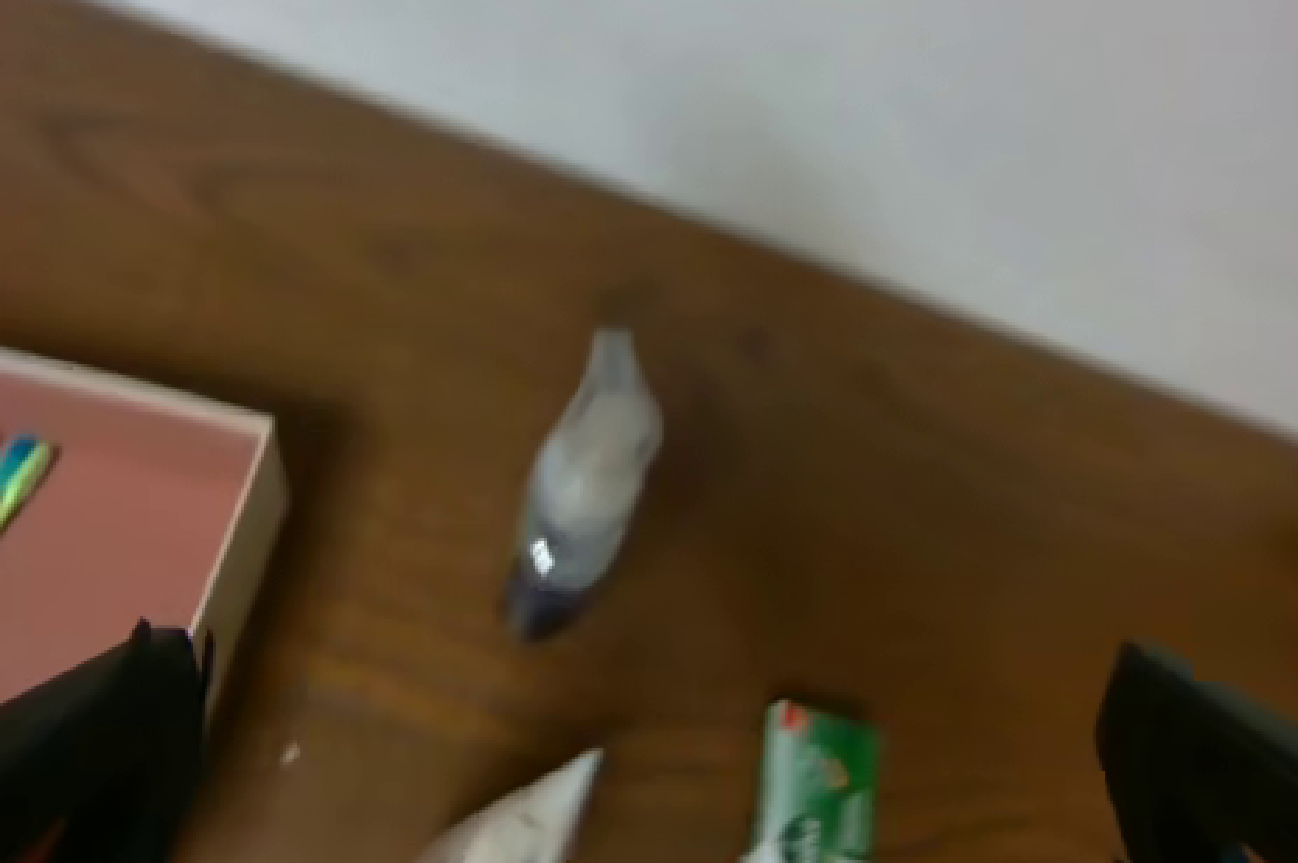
Shifting my gaze from the bottle at (595, 452) to the toothpaste tube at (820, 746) in this shot, do my eyes move left or right? -> Right.
Sweeping the toothpaste tube closer to the bottle at (595, 452): fingers go on which side of the toothpaste tube, right or left, in the camera view? -> Right.
